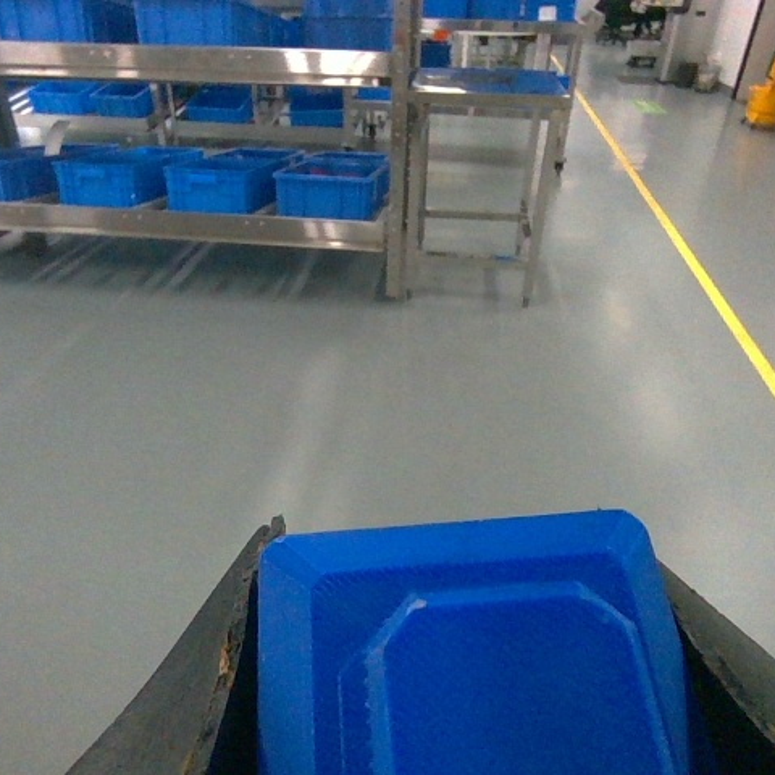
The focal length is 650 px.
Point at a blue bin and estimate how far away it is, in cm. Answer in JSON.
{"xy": [498, 646], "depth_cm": 6.4}
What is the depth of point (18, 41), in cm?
212.4
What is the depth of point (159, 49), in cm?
207.6
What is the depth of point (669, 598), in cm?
8.1
